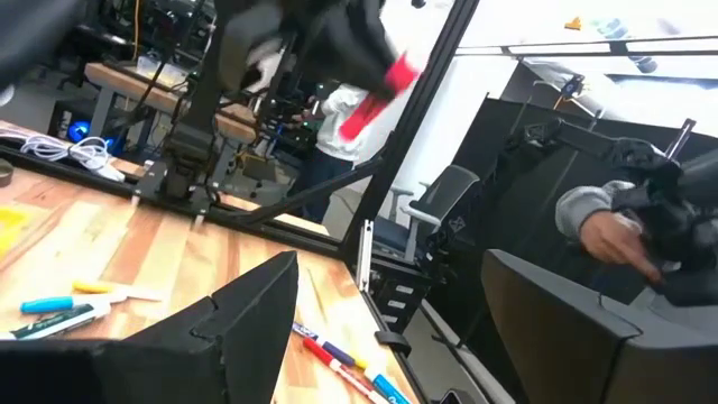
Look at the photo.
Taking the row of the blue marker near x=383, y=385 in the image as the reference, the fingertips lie above it.
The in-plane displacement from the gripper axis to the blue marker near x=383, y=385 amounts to 2 centimeters to the right and 30 centimeters down.
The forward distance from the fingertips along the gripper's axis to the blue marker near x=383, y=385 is 25 centimeters.
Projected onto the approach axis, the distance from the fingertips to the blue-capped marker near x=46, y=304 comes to 19 centimeters.
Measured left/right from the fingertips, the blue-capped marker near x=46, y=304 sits 31 centimeters to the left.
